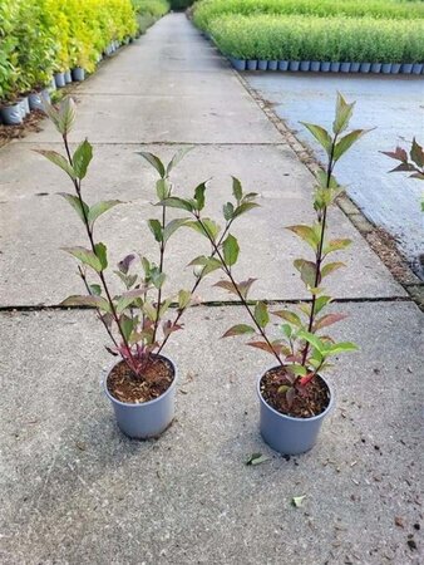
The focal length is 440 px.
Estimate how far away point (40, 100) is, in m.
4.852
